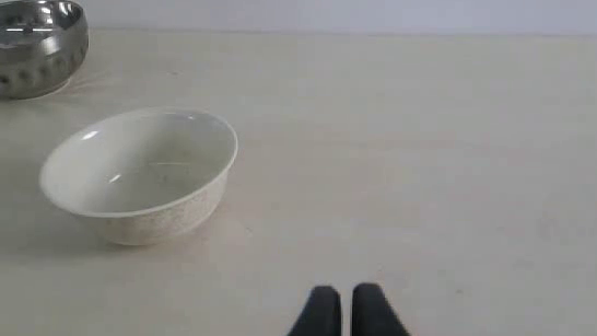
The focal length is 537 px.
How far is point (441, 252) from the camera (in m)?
0.356
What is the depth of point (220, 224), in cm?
38.4
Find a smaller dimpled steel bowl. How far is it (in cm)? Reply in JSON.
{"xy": [41, 46], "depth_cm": 51.0}
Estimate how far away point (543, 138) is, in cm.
46.6
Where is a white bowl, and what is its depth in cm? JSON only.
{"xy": [140, 173], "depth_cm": 43.3}
